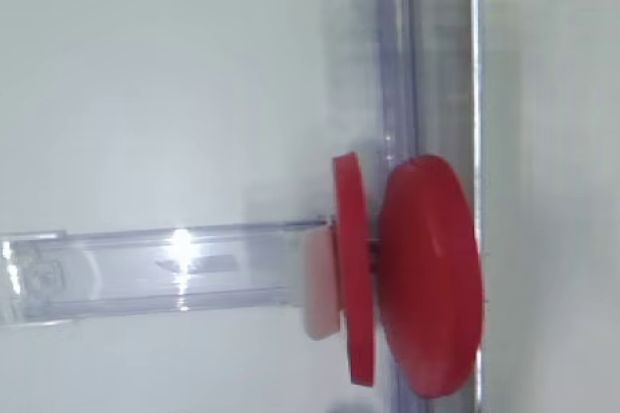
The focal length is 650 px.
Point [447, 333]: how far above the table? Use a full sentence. Measured up from the table, point [447, 333] is at 0.076 m.
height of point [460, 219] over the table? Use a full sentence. Point [460, 219] is 0.073 m above the table.
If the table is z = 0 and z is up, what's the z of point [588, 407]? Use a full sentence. Relative to the table, the height of point [588, 407] is 0.000 m.
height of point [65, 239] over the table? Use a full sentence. Measured up from the table, point [65, 239] is at 0.000 m.
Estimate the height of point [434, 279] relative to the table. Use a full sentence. Point [434, 279] is 0.072 m above the table.
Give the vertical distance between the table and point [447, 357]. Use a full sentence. Relative to the table, the height of point [447, 357] is 0.074 m.
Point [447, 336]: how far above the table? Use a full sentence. Measured up from the table, point [447, 336] is at 0.076 m.
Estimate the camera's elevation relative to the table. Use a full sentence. The lens's height over the table is 0.269 m.
